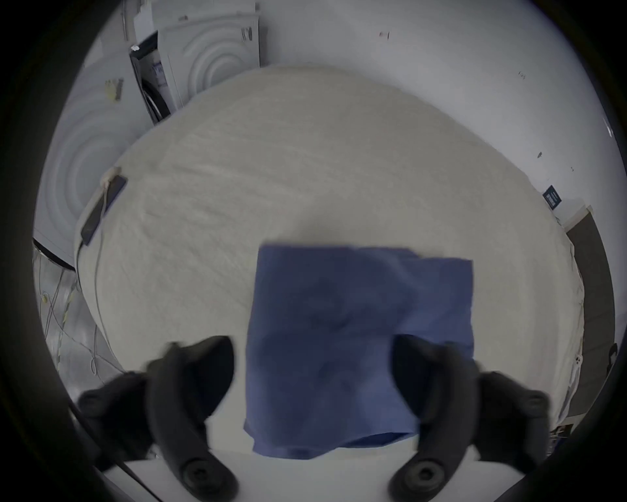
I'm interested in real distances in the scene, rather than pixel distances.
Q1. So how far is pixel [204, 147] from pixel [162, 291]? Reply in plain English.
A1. About 25.9 cm, straight-line.

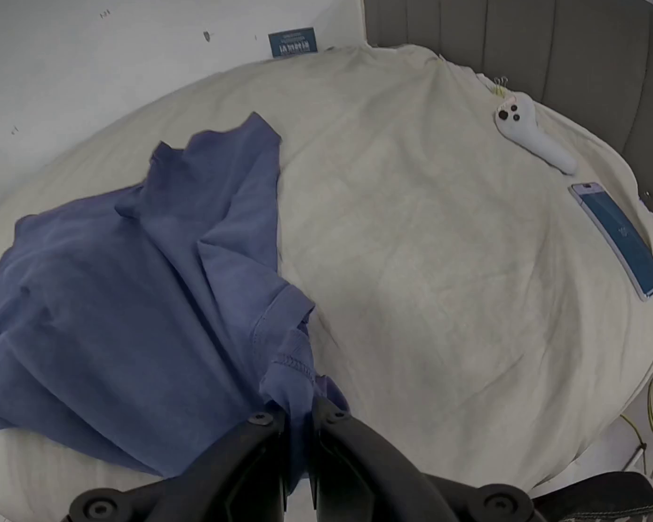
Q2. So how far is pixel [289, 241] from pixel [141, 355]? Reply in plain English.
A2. About 13.1 cm, straight-line.

